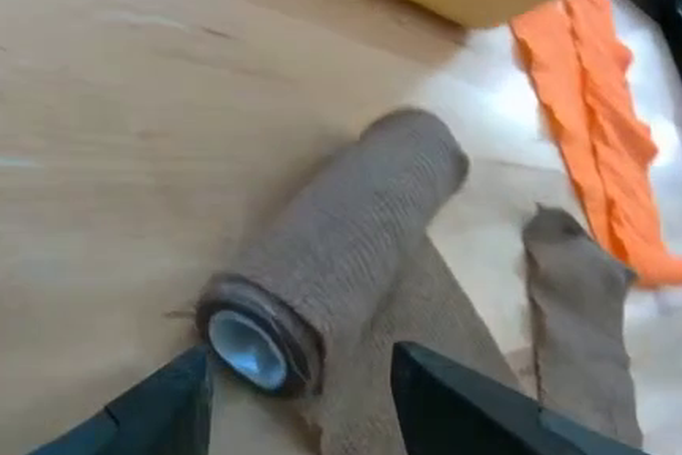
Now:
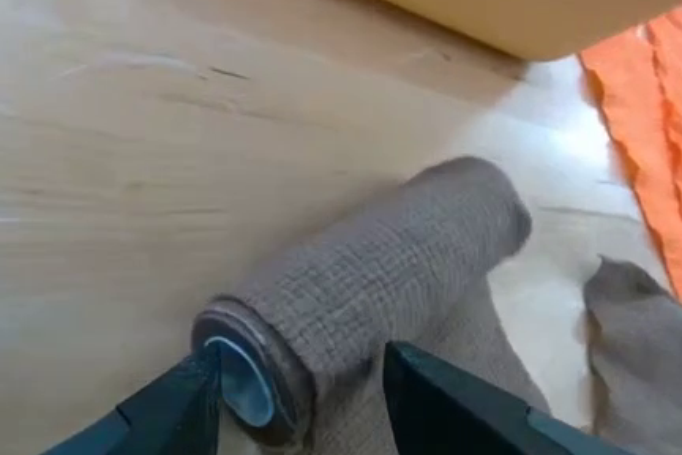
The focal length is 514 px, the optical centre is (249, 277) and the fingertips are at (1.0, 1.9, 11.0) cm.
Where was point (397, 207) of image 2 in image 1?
[361, 166]
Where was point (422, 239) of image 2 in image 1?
[384, 192]
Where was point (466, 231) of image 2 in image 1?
[418, 180]
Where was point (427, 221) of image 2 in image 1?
[387, 176]
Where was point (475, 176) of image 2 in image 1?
[422, 129]
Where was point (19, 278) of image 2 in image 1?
[52, 218]
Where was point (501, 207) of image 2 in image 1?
[445, 156]
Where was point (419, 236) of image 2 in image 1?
[381, 190]
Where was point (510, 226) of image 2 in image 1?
[453, 170]
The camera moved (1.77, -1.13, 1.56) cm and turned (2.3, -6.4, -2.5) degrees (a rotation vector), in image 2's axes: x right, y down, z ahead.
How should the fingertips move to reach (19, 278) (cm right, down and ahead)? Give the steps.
Same point in image 1: (52, 218)
Lens distortion: small
Corrected for the turn = (52, 218) rotated by (-2.3, 6.4, 2.5) degrees = (118, 234)
Disparity in x = 118 - 19 = 99 px
Pixels from centre = 118 - 249 = -131 px
Depth = (focal length · move right - pixels from centre · move ahead) / disparity = (514 · 1.77 - (-131) · 1.56) / 99 = (909.78 - (-204.36)) / 99 = 1114.14 / 99 = 11.3 cm
Right of the camera = (x - centre x) · depth / focal length = (19 - 249) · 11.3 / 514 = -5.1 cm
Down from the camera = (y - centre y) · depth / focal length = (278 - 277) · 11.3 / 514 = 0.0 cm
From the fingertips = (right, down, depth) - fingertips = (-5.1, 0.0, 11.3) - (1.0, 1.9, 11.0) = (-6.1, -1.9, 0.3) cm
Between the fingers? no
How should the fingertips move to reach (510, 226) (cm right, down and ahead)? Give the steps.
Same point in image 1: (453, 170)
Lens distortion: small
Corrected for the turn = (453, 170) rotated by (-2.3, 6.4, 2.5) degrees = (525, 197)
Disparity in y = 197 - 226 = -29 px
Pixels from centre = 197 - 277 = -80 px
Depth = (focal length · move down - pixels from centre · move ahead) / disparity = (514 · (-1.13) - (-80) · 1.56) / (-29) = (-580.82 - (-124.8)) / (-29) = -456.02 / (-29) = 15.7 cm
Right of the camera = (x - centre x) · depth / focal length = (510 - 249) · 15.7 / 514 = 8.0 cm
Down from the camera = (y - centre y) · depth / focal length = (226 - 277) · 15.7 / 514 = -1.6 cm
From the fingertips = (right, down, depth) - fingertips = (8.0, -1.6, 15.7) - (1.0, 1.9, 11.0) = (7.0, -3.5, 4.7) cm
Between the fingers? no
